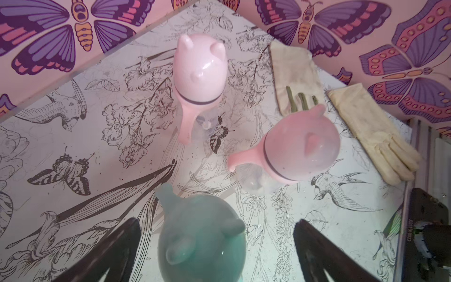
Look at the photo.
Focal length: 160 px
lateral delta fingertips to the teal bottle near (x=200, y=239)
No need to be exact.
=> left: 1 centimeter
